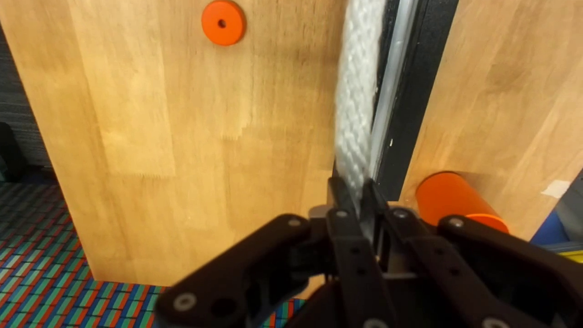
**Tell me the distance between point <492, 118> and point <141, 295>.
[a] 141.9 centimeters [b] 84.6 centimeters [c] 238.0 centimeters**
b

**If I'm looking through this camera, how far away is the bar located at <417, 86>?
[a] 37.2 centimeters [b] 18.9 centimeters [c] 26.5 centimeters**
c

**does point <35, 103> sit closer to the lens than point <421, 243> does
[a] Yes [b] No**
b

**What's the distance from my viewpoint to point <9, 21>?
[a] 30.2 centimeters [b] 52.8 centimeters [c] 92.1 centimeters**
a

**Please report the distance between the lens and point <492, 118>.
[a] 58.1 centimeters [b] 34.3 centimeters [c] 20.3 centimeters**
b

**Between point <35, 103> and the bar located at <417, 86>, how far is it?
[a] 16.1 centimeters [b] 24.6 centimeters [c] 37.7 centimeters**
c

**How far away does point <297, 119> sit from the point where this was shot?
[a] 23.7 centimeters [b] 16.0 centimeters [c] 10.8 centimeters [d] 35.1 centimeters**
d

